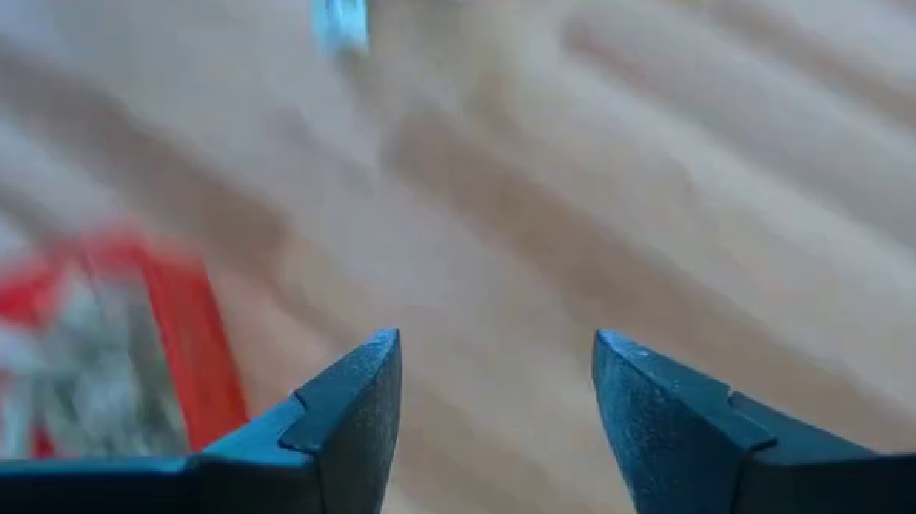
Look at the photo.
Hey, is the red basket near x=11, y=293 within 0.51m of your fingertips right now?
Yes
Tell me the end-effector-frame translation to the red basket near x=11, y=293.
Left: 0.200m; down: 0.030m; forward: 0.098m
